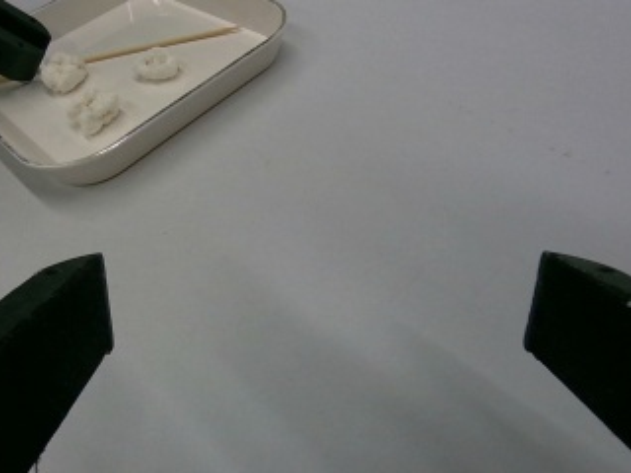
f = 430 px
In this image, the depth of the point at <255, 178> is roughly 18 cm.
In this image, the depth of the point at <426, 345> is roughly 13 cm.
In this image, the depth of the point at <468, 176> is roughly 17 cm.
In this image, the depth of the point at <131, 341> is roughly 13 cm.
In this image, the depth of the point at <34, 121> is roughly 21 cm.
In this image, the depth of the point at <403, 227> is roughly 16 cm.
